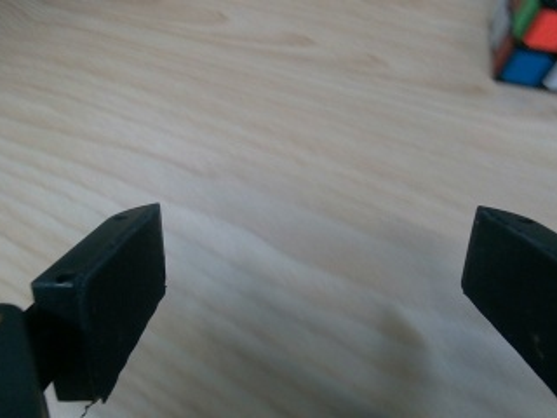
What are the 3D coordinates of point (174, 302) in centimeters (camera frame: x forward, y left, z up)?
(11.9, 3.3, -2.9)

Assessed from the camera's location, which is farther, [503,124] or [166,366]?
[503,124]

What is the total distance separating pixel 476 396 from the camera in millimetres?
106

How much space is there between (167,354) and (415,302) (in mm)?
78

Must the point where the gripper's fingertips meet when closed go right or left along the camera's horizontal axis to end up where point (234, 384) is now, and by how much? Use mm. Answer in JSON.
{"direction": "left", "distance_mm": 21}

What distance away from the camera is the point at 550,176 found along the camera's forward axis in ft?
0.48

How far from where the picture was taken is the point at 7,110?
0.16 metres

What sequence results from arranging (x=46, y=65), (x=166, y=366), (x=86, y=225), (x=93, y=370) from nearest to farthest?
1. (x=93, y=370)
2. (x=166, y=366)
3. (x=86, y=225)
4. (x=46, y=65)

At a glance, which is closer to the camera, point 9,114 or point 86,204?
point 86,204

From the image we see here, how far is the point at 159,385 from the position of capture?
10.6 cm

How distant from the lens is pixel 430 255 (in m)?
0.13

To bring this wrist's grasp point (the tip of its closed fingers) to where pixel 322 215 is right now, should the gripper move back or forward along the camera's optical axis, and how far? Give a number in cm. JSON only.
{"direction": "forward", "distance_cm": 2.4}

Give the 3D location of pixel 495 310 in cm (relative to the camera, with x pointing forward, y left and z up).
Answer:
(8.6, -4.9, -2.3)

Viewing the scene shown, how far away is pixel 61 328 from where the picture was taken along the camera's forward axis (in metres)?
0.06

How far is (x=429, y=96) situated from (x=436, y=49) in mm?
36

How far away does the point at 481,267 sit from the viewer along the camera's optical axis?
0.09 metres

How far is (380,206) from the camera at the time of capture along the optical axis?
139mm

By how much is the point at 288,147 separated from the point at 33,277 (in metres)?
0.10

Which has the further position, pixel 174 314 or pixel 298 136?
pixel 298 136

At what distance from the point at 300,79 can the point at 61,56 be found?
0.384 ft

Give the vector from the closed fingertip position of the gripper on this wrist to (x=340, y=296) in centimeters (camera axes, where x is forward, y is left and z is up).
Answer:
(0.8, -1.2, -2.2)

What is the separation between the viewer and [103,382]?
2.63 inches

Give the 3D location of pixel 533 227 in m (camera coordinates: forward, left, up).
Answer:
(0.080, -0.054, -0.004)

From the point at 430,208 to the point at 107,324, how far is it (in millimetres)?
114

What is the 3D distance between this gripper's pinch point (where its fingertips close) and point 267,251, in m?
0.02

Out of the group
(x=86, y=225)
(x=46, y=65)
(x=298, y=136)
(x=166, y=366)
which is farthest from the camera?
(x=46, y=65)

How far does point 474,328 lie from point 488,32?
16.2 cm
